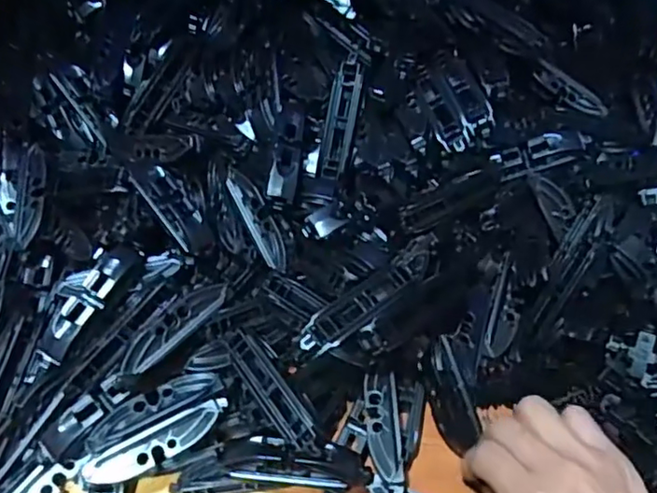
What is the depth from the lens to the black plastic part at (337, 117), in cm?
37.8
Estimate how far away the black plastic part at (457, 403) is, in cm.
34.9
